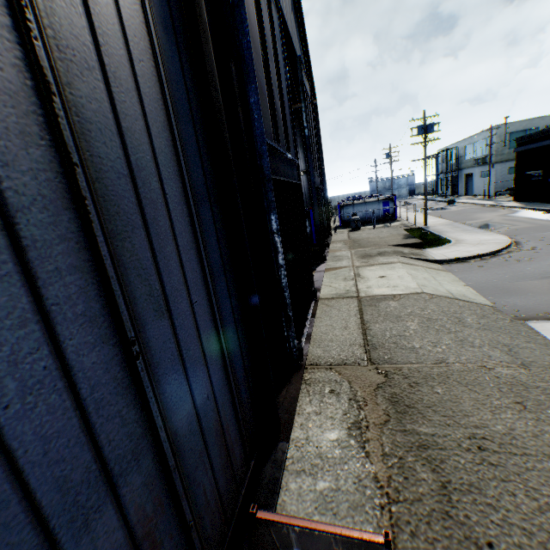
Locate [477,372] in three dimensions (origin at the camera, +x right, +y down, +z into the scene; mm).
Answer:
(4039, 1947, 5488)

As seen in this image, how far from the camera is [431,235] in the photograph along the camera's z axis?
21375 mm

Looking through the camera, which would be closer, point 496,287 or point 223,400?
point 223,400

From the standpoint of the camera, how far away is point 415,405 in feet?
16.2

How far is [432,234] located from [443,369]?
18938 mm

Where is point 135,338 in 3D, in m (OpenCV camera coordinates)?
(-1.04, 0.47, 2.05)

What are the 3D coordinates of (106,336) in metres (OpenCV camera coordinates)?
(-1.11, 0.40, 1.81)

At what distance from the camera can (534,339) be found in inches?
270

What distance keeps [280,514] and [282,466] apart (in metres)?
1.85

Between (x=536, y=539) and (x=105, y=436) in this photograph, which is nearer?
(x=105, y=436)

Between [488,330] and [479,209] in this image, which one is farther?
[479,209]

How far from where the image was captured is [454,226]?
77.5ft

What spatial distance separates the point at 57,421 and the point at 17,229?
3.35 ft

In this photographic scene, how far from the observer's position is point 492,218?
25406mm

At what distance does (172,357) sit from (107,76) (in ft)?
7.37

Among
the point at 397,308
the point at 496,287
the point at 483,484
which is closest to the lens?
the point at 483,484

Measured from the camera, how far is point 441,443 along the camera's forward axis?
164 inches

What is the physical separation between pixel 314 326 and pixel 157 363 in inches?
262

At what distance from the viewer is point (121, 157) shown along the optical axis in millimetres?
2072

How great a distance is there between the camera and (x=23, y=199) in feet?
4.63

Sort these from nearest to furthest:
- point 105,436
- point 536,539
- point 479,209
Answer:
1. point 105,436
2. point 536,539
3. point 479,209

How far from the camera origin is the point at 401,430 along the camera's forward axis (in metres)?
4.48

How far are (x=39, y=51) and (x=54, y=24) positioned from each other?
0.86 feet
